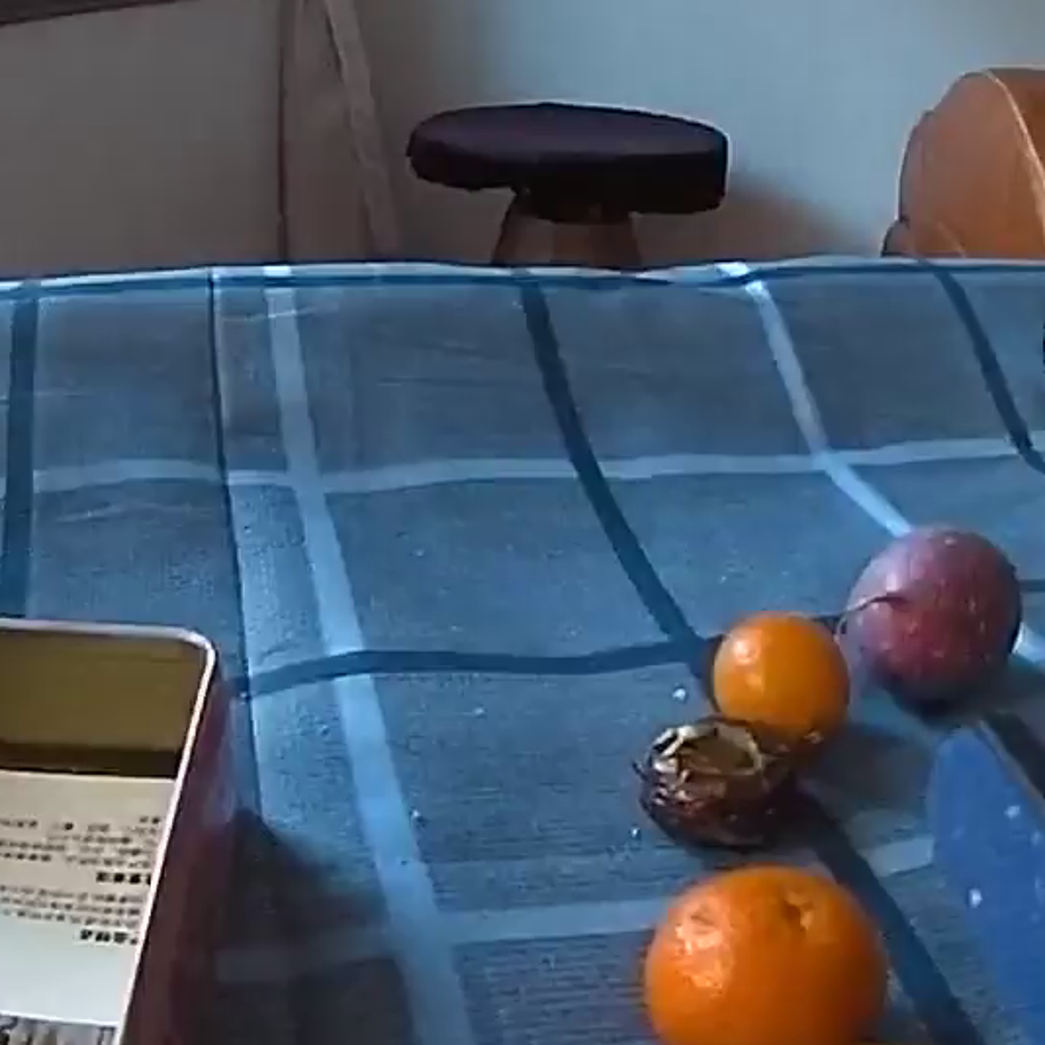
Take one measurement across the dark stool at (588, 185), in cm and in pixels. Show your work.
Actual size ≈ 55.9 cm
Edges: (419, 177), (724, 193)
Size in the image = √((724 - 419)² + (193 - 177)²) = 305 px
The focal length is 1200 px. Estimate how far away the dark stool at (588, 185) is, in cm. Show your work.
Depth = focal length · actual size / size in the image = 1200 · 55.9 / 305 = 219.9 cm
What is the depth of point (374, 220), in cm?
254.7
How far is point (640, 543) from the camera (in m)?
0.406
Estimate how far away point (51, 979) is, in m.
0.221
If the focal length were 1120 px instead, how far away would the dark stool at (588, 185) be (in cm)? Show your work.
Depth = focal length · actual size / size in the image = 1120 · 55.9 / 305 = 205.3 cm
